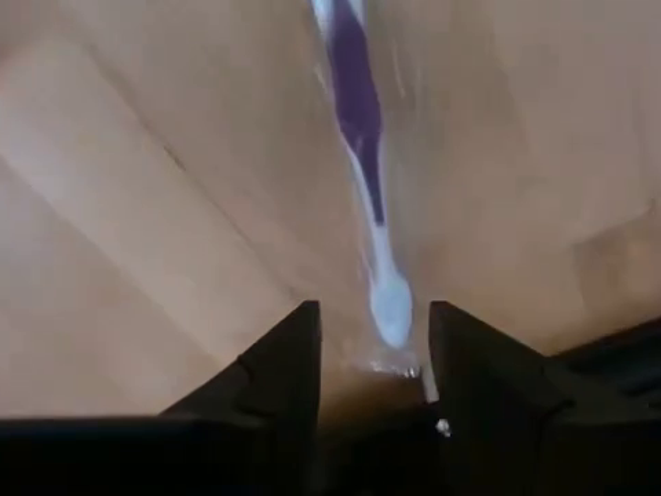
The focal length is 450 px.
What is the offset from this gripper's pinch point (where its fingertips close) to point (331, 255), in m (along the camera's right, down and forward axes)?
(-0.012, -0.015, 0.038)

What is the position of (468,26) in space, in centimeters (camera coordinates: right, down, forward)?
(3.4, -5.5, 10.9)

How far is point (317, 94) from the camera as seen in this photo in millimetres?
118

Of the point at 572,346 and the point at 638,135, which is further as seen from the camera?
the point at 572,346

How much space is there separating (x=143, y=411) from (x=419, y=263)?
135 mm

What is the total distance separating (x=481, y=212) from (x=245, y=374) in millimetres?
98

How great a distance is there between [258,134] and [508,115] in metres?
0.069

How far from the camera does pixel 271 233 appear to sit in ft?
0.468

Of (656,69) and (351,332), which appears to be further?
(351,332)

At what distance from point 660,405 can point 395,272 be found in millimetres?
120

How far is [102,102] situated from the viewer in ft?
0.390

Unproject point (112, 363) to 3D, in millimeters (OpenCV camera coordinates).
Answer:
(-86, 45, 176)

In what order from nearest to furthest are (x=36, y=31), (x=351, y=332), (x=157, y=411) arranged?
1. (x=36, y=31)
2. (x=351, y=332)
3. (x=157, y=411)

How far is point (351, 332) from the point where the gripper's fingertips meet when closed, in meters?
0.060

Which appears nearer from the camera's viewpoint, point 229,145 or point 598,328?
point 229,145

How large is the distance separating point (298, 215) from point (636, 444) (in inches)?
4.22

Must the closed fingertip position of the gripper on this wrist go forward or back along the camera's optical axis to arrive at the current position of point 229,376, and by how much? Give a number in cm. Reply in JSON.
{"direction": "back", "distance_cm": 4.2}

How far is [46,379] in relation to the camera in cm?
18.2

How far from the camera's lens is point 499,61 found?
0.113 metres

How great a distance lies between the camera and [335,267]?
150mm

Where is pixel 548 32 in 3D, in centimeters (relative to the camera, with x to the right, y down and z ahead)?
(5.4, -5.4, 10.9)

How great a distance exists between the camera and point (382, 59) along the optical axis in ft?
0.370

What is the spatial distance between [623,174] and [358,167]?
80 millimetres

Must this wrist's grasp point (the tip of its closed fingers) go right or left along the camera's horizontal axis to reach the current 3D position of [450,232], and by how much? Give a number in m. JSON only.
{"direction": "right", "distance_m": 0.026}

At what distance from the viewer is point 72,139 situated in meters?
0.125

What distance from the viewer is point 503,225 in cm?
14.1

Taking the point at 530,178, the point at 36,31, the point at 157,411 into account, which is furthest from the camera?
the point at 157,411
